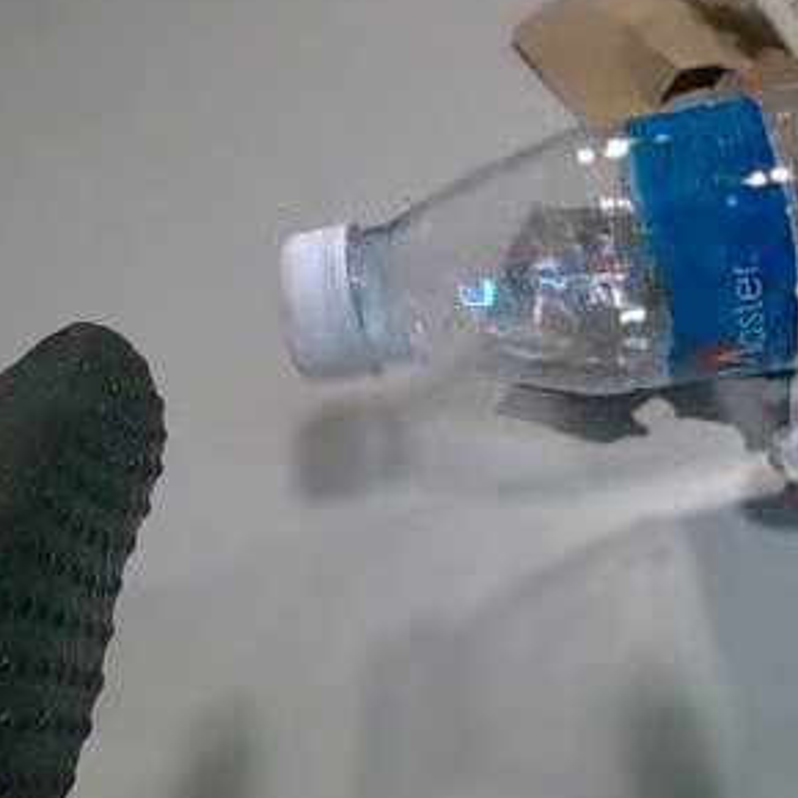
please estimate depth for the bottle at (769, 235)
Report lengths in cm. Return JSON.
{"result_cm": 18.6}
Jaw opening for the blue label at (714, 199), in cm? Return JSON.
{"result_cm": 2.3}
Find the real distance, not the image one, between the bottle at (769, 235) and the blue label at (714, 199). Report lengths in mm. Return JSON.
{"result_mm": 11}
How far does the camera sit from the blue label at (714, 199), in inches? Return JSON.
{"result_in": 7.4}
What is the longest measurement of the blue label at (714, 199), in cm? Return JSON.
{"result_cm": 4.8}
